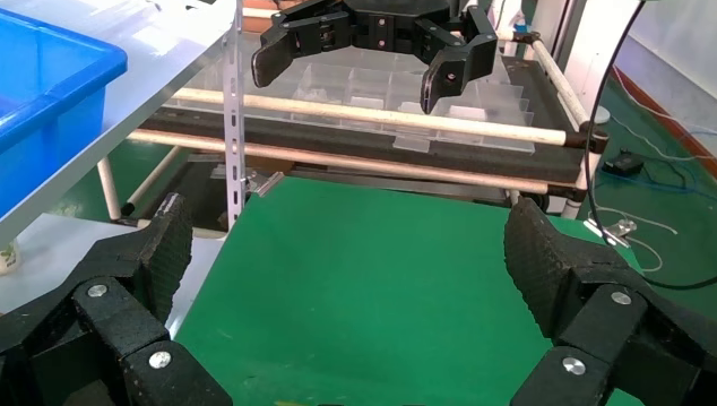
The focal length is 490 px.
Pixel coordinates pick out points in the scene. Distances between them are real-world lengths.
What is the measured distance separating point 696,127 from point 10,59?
323.0 cm

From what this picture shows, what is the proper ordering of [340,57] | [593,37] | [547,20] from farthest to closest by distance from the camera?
[547,20]
[593,37]
[340,57]

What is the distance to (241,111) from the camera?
2.238 ft

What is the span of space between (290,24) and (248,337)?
1.204ft

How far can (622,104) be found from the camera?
330.6 centimetres

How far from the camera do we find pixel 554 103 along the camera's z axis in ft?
3.687

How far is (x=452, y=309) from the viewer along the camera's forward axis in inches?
24.36

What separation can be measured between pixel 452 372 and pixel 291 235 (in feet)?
0.933

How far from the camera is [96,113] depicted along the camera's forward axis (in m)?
0.339

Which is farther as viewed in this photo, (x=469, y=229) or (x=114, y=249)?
(x=469, y=229)

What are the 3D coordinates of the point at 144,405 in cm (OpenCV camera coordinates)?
(-3.6, 3.4, 8.2)

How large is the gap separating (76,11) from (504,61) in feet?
3.671

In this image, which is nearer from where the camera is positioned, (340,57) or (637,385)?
(637,385)

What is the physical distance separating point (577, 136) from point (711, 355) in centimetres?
92.3

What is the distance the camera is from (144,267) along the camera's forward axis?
116 millimetres

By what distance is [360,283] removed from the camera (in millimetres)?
637

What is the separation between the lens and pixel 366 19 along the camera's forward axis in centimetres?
33.0

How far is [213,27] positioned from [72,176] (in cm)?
31.5

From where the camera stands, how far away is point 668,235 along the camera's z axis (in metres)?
2.210

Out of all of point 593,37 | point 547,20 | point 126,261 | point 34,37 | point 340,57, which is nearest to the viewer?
point 126,261

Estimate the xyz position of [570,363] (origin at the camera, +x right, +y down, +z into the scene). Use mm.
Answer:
(37, 28, 89)

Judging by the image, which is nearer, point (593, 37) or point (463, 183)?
point (463, 183)

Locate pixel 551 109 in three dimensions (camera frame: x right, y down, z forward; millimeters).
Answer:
(419, -206, 1097)
